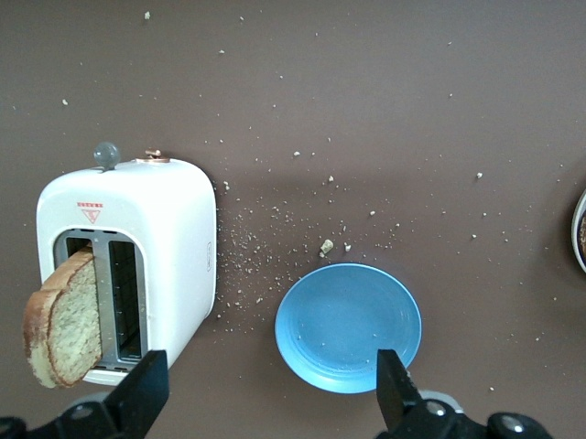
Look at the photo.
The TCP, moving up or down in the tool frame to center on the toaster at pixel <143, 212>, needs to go 5.8 centimetres up.
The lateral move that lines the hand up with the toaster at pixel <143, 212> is 12.6 centimetres to the left.
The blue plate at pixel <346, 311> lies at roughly 49.5 centimetres from the camera.
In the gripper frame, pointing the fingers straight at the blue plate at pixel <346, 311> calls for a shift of 8.0 centimetres to the right and 9.0 centimetres down.
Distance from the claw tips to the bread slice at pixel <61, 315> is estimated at 22.4 centimetres.
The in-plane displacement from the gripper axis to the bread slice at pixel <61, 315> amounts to 18.4 centimetres to the left and 2.6 centimetres down.
